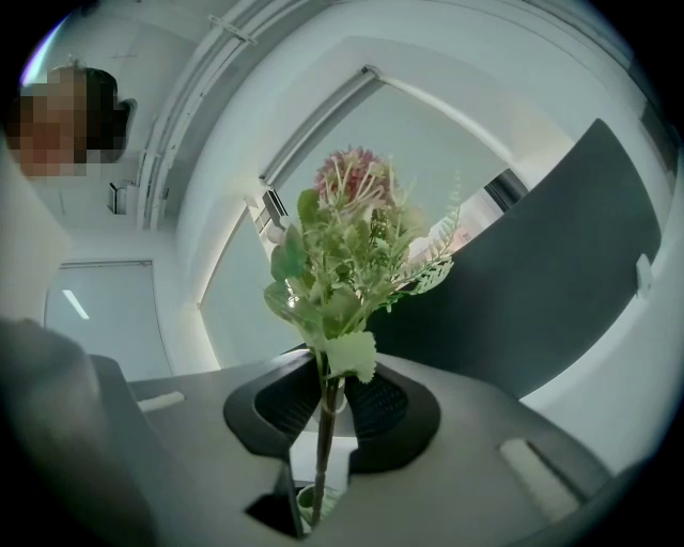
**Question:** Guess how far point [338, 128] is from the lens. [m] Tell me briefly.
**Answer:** In camera coordinates, point [338, 128] has a depth of 0.515 meters.

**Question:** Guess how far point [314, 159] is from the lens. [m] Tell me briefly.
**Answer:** In camera coordinates, point [314, 159] has a depth of 0.573 meters.

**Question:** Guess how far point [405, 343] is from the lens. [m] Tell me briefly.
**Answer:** In camera coordinates, point [405, 343] has a depth of 0.196 meters.

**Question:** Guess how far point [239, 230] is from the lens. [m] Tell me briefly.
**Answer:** In camera coordinates, point [239, 230] has a depth of 0.764 meters.

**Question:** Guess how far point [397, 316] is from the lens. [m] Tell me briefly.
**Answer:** In camera coordinates, point [397, 316] has a depth of 0.201 meters.

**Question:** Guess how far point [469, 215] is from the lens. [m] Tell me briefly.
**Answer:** In camera coordinates, point [469, 215] has a depth of 0.365 meters.

